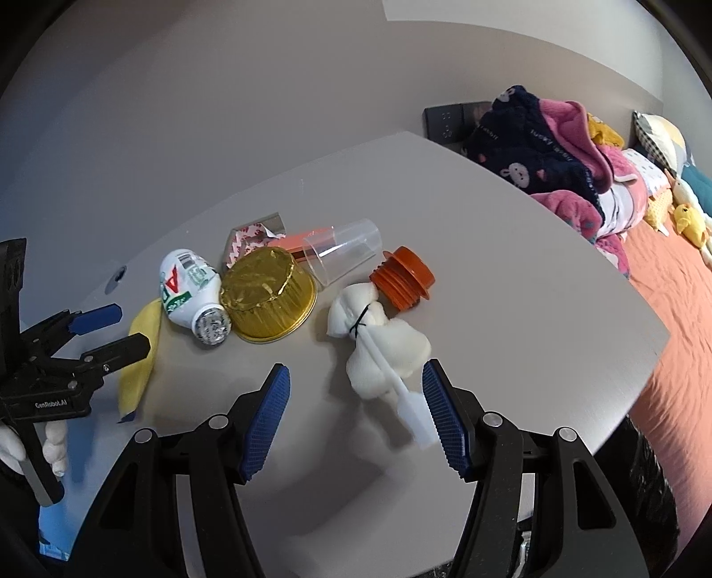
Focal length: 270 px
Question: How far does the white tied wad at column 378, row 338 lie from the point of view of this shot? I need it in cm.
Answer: 15.7 cm

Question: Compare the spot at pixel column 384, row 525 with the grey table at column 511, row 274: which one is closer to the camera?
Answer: the spot at pixel column 384, row 525

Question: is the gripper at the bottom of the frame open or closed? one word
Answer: Open

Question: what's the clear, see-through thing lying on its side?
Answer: a clear plastic cup

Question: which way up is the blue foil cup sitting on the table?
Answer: The foil cup is gold, not blue, and it's sitting upside down.

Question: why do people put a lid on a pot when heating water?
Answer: It traps heat and steam, so the water boils sooner.

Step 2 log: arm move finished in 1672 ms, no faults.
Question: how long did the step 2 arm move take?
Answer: 1672 ms

